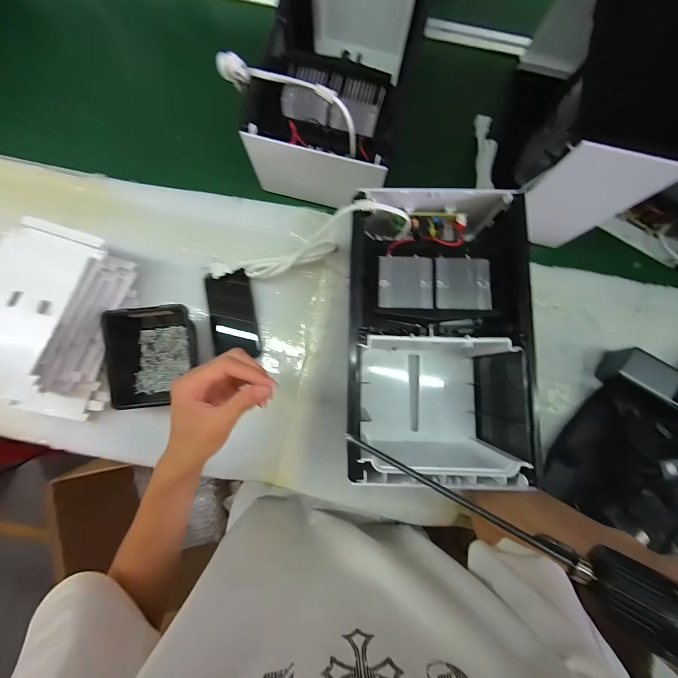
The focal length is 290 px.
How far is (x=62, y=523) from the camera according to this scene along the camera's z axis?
2.421ft

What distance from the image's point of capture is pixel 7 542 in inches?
47.78

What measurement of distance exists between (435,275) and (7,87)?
96.6cm

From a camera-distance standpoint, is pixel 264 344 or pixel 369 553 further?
pixel 264 344

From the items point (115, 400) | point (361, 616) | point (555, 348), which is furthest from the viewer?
point (555, 348)

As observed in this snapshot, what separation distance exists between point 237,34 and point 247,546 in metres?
1.193

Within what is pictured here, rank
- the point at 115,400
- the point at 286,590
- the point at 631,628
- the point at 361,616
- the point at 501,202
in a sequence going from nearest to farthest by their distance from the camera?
the point at 631,628 → the point at 361,616 → the point at 286,590 → the point at 501,202 → the point at 115,400

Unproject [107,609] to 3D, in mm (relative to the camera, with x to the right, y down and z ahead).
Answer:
(-207, 241, 256)

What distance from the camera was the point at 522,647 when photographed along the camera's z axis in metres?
0.245

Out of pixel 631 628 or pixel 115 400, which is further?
pixel 115 400

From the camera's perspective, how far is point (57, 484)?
2.415 ft

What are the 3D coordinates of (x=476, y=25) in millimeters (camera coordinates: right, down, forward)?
(277, -633, 579)

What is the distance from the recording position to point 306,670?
0.230m

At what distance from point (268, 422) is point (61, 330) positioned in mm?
297

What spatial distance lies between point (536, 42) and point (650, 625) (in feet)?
2.415

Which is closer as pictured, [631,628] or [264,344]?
[631,628]

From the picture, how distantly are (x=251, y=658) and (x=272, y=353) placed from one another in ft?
1.081

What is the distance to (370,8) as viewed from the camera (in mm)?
504

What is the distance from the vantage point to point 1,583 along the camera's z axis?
119.1 cm

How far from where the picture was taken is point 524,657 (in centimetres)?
23.9

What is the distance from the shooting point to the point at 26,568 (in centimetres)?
123.7

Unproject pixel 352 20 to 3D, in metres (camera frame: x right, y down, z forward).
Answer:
(0.025, -0.580, 0.523)

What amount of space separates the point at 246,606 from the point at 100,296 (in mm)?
431
